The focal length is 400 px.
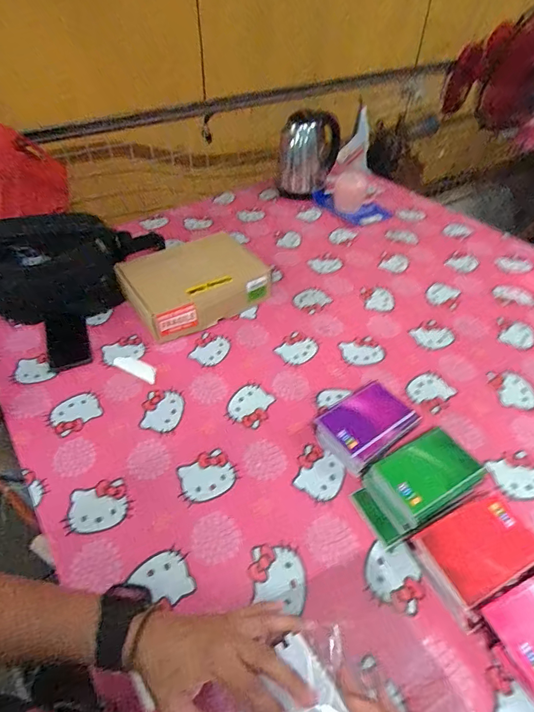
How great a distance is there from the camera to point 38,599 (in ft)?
1.148

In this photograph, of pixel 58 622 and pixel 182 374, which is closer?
pixel 58 622

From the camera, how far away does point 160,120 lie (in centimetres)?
108.2

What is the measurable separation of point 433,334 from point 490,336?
0.360 ft

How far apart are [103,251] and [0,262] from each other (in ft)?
0.622

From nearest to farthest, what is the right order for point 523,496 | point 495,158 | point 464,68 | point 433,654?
point 433,654, point 523,496, point 464,68, point 495,158

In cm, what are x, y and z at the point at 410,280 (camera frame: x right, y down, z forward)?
(33.6, -17.6, 93.9)

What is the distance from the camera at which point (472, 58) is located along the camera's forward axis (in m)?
1.510

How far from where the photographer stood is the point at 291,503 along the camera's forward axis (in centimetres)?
56.4

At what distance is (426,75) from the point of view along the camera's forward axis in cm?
149.5

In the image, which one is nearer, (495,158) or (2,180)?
(2,180)

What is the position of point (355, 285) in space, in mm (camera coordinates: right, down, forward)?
(204, -163, 925)

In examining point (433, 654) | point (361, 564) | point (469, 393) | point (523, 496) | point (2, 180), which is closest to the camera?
point (433, 654)

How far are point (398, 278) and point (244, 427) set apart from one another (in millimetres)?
543

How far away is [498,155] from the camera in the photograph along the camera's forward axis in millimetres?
1959

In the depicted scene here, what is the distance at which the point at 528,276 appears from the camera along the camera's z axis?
95.0 centimetres

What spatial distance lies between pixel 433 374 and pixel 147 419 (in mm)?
508

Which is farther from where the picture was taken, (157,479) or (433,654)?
(157,479)

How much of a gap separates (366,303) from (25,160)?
2.790 feet

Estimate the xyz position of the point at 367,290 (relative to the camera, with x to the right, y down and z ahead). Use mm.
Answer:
(226, -147, 906)

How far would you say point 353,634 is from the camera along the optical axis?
1.499 feet

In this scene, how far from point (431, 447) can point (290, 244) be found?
657mm

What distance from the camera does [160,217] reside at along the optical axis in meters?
1.131
